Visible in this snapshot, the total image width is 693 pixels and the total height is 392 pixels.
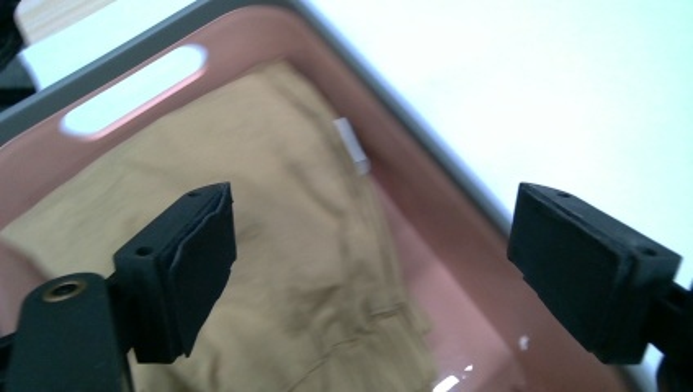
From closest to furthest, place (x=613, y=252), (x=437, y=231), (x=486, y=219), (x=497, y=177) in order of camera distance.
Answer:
(x=613, y=252) → (x=486, y=219) → (x=437, y=231) → (x=497, y=177)

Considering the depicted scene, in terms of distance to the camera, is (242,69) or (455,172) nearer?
(455,172)

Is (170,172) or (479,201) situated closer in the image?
(479,201)

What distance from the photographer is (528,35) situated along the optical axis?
26.8 centimetres

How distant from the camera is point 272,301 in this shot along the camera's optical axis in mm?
204

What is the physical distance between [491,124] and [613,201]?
0.296 ft

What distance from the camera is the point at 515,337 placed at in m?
0.190

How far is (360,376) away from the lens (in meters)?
0.198

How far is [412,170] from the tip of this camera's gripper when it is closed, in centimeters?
7.8

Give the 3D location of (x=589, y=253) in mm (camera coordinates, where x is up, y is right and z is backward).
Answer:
(-12, 50, -73)

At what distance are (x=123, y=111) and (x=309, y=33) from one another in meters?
0.120

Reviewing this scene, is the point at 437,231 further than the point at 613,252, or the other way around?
the point at 437,231

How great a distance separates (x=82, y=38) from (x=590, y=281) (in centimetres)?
38.3

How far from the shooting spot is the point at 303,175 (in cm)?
21.9

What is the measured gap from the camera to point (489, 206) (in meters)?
0.151

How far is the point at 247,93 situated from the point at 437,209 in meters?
0.139

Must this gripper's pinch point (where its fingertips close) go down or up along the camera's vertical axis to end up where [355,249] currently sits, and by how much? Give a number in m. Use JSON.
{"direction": "down", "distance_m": 0.029}

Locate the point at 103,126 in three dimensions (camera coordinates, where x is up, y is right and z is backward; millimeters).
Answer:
(41, -142, -206)

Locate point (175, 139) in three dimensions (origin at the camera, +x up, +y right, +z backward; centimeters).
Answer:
(3.5, -10.7, -22.1)

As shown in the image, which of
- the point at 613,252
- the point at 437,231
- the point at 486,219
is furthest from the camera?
the point at 437,231

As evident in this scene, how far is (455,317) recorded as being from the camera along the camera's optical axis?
211 mm

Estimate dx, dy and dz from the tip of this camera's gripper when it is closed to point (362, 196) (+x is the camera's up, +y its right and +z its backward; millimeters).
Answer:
(2, -1, -104)

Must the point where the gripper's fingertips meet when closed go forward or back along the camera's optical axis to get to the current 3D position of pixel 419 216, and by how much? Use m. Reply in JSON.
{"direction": "forward", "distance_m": 0.098}

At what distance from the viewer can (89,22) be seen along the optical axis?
0.301 m

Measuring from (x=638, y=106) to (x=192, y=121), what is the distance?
0.984ft

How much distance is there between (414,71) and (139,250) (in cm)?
24.1

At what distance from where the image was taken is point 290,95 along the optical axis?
22.8 centimetres
